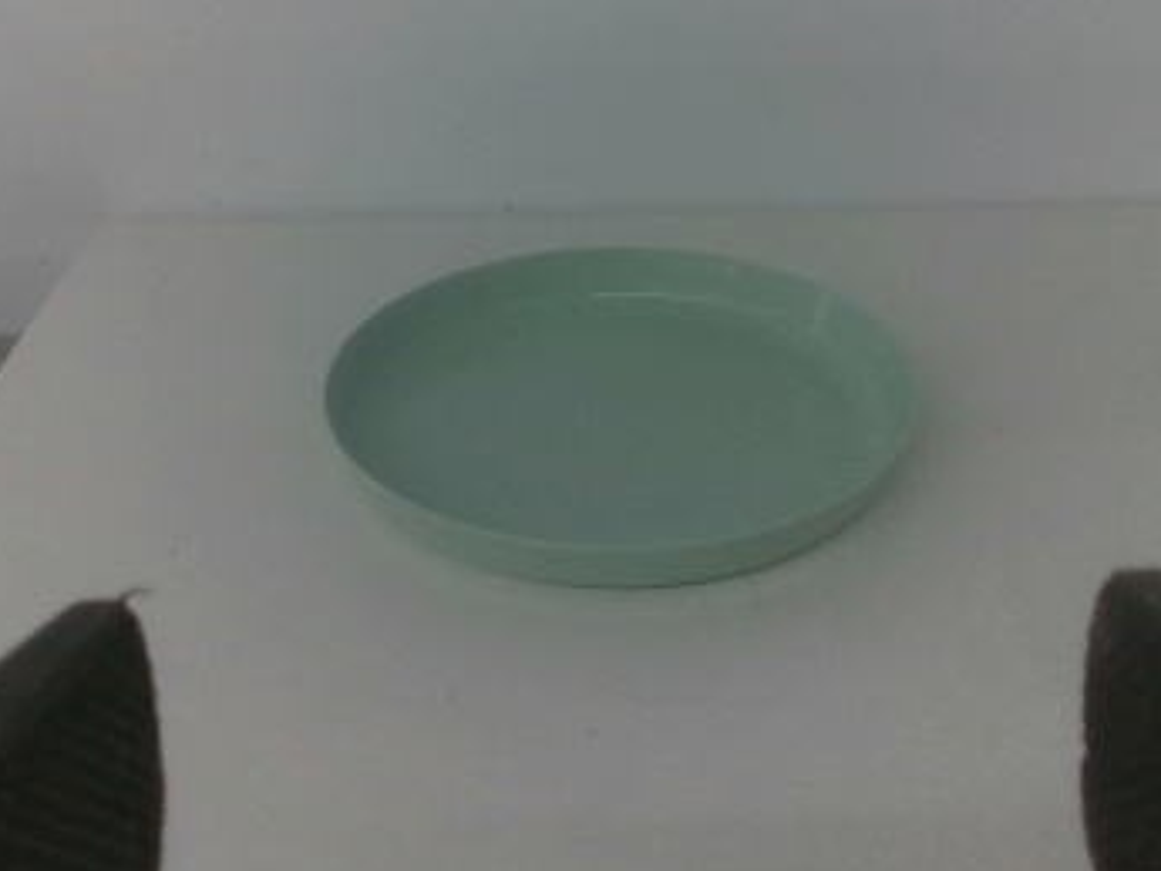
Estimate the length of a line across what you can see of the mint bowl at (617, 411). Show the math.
Physical size ≈ 17.9 cm
Opposite edges: (328, 417), (917, 417)
Apparent size = 917 − 328 = 589 px
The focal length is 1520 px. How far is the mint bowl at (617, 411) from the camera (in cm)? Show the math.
Depth = focal length × physical size ÷ apparent size = 1520 × 17.9 ÷ 589 = 46.2 cm
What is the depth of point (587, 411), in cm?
48.3
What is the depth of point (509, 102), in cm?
61.5
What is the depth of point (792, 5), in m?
0.60
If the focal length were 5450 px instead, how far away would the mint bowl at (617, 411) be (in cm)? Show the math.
Depth = focal length × physical size ÷ apparent size = 5450 × 17.9 ÷ 589 = 165.6 cm
